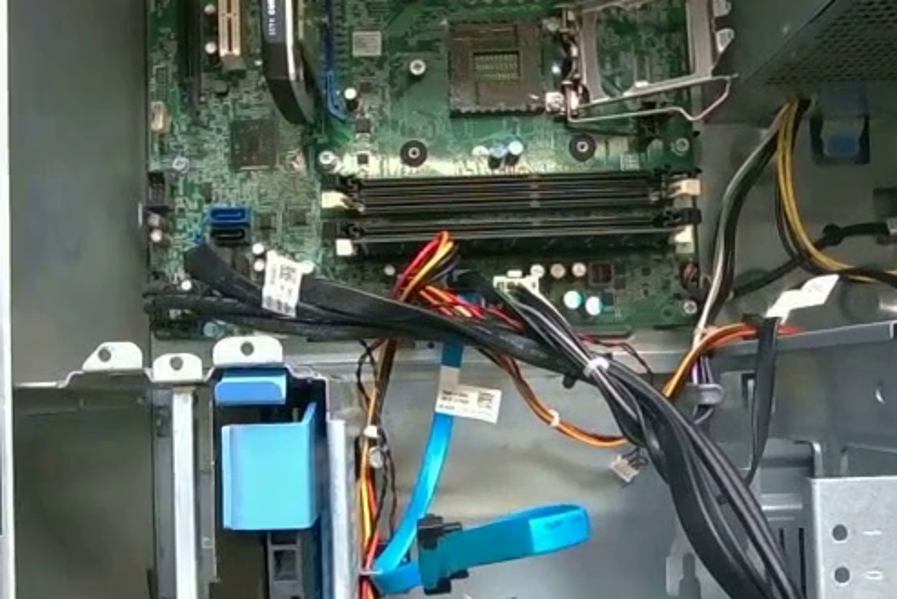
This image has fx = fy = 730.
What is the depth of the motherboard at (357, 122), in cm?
32.6
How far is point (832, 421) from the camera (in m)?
0.221
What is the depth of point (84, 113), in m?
0.258
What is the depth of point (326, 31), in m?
0.309
